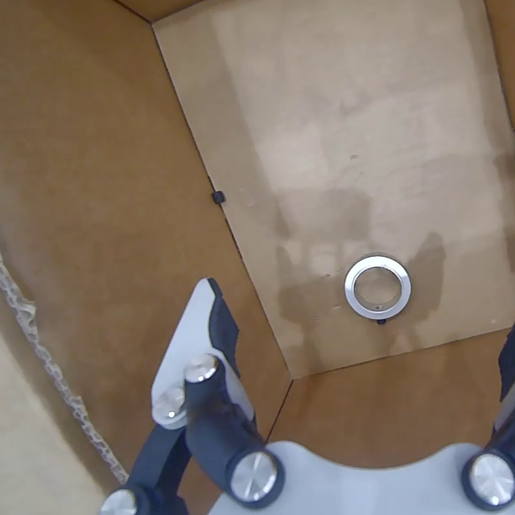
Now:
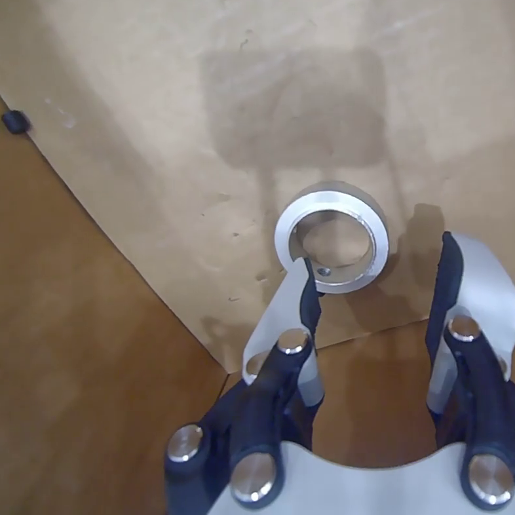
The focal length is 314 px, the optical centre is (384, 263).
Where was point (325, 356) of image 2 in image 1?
[366, 367]
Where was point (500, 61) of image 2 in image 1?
[484, 196]
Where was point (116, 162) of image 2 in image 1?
[270, 227]
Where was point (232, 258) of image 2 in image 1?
[320, 291]
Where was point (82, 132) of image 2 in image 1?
[256, 209]
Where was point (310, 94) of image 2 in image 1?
[386, 204]
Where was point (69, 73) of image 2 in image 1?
[259, 178]
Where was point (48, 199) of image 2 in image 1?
[223, 242]
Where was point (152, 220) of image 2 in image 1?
[279, 262]
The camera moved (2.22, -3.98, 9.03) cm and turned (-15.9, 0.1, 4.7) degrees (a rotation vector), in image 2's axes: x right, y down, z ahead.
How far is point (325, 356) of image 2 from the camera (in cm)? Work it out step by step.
Same point in image 1: (366, 367)
Lens distortion: small
Without the rotation = (366, 367) rotated by (15.9, -0.1, -4.7) degrees = (371, 277)
Shift in y = 277 - 356 = -79 px
Pixels from centre = 277 - 263 = 14 px
Depth = (focal length * move down - pixels from centre * move ahead) / shift = (314 * (-3.98) - 14 * 9.03) / (-79) = (-1249.72 - 126.42) / (-79) = -1376.14 / (-79) = 17.4 cm
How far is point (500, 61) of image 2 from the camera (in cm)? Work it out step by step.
Same point in image 1: (484, 196)
Lens distortion: too large to triangulate
Depth by eye: about 10.8 cm
